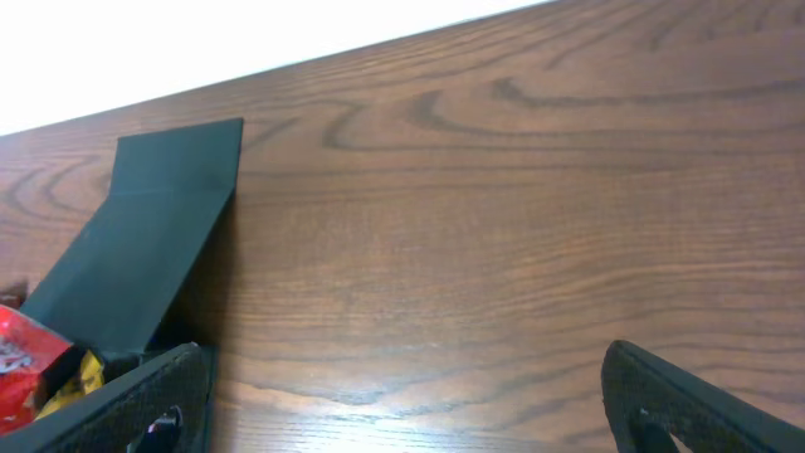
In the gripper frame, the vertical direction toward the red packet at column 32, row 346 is down.
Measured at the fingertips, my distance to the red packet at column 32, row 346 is 386 millimetres.
